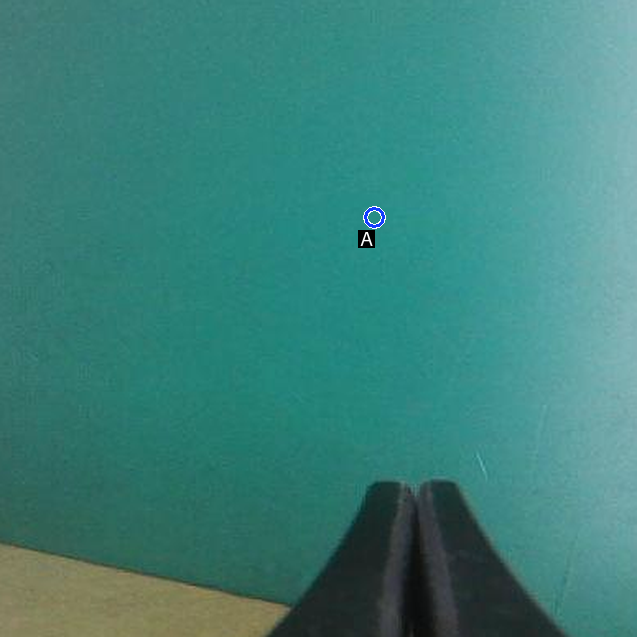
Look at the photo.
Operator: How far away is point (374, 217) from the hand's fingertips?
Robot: approximately 26.9 centimetres
